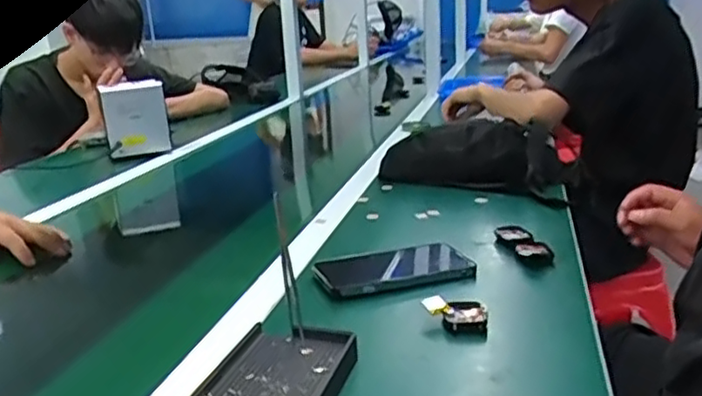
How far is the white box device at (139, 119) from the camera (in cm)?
134.5
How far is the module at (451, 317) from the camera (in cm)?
59.4
